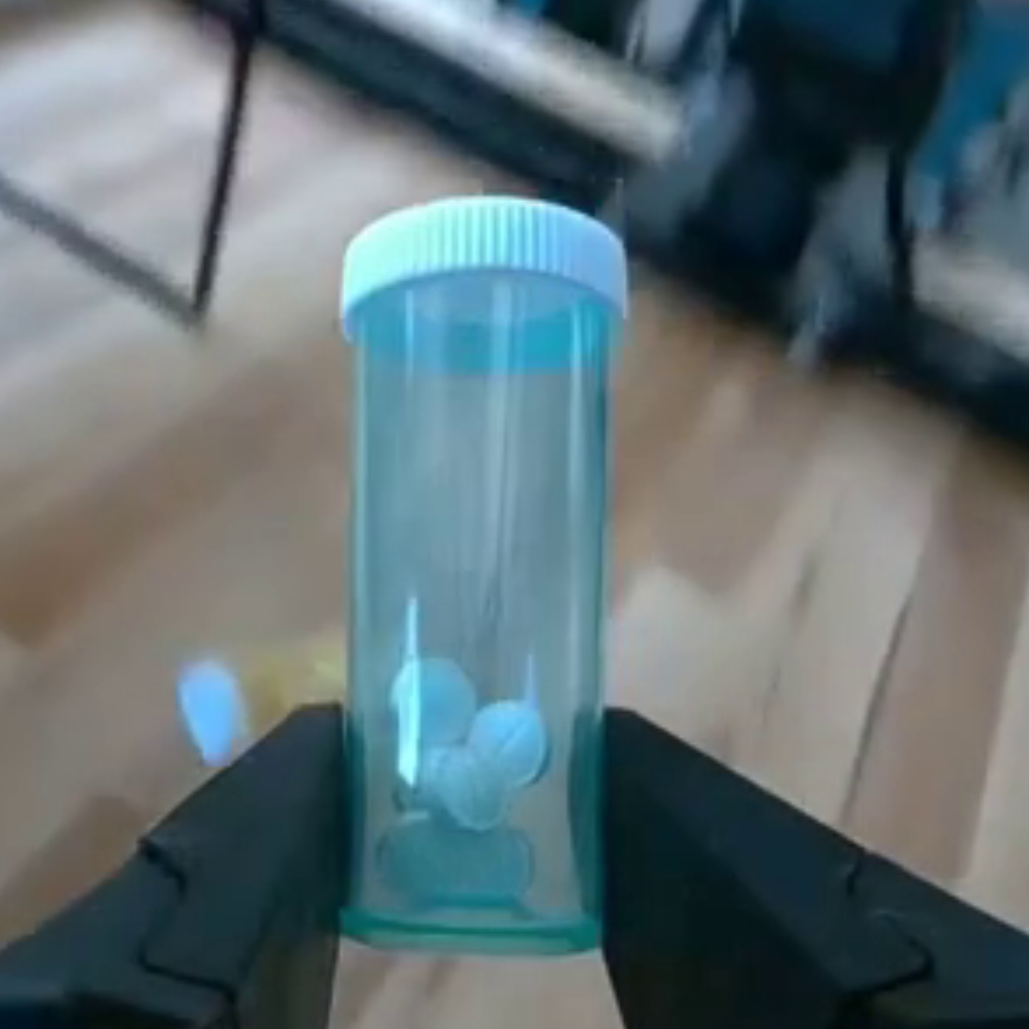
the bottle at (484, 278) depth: 4.0 in
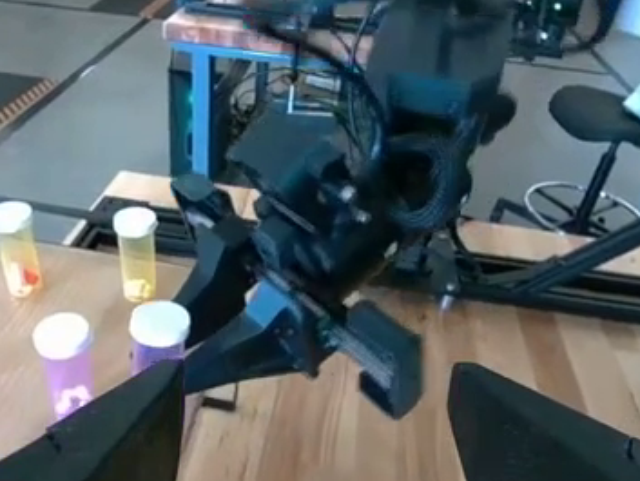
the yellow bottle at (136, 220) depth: 14.8 in
